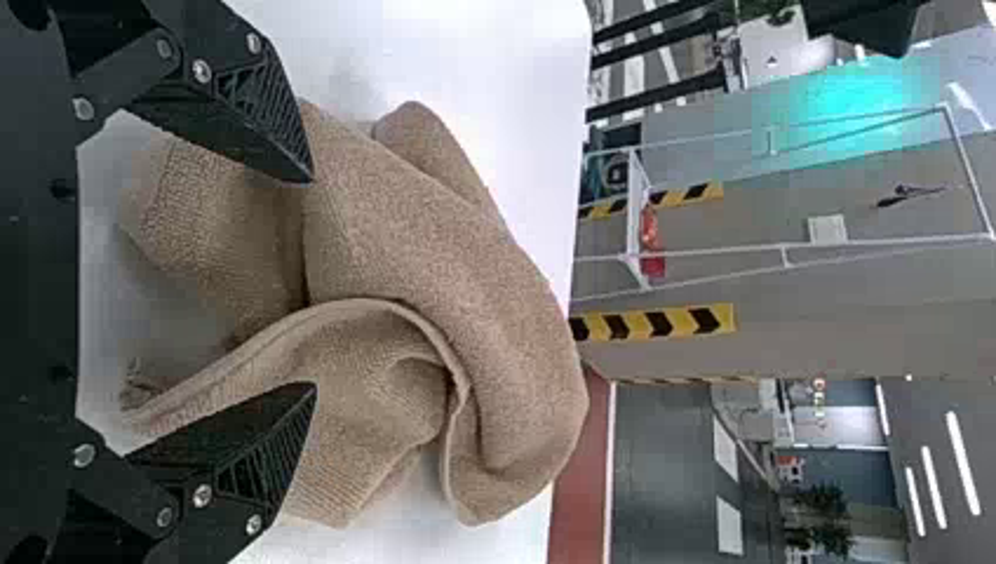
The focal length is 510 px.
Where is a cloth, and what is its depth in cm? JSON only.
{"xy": [367, 276], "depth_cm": 22.8}
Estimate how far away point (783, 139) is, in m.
2.244
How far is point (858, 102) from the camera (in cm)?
225.8
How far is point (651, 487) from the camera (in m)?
3.605
